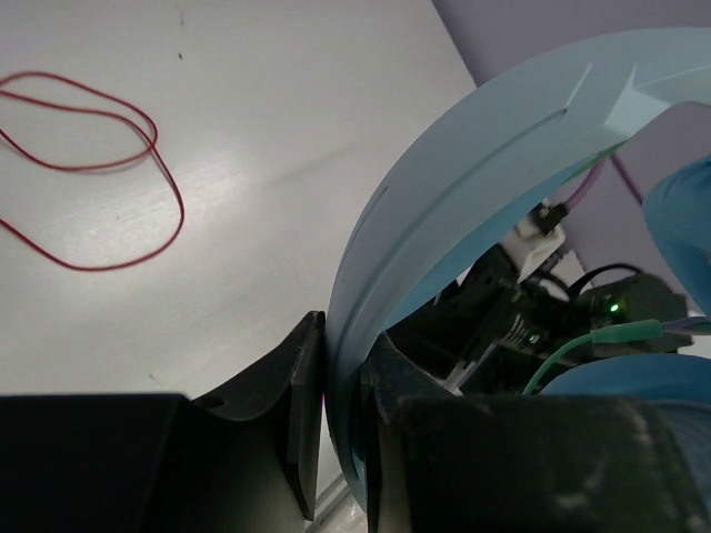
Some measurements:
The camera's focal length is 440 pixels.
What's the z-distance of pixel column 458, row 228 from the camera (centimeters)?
The camera is 8.6 cm from pixel column 458, row 228.
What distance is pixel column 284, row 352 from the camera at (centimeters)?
Roughly 10.5 cm.
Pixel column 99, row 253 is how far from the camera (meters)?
It's about 0.384 m away.
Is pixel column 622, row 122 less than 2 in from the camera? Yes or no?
No
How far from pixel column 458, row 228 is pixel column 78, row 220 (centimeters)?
Around 40.0 cm, point to point.
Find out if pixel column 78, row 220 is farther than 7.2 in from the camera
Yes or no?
Yes
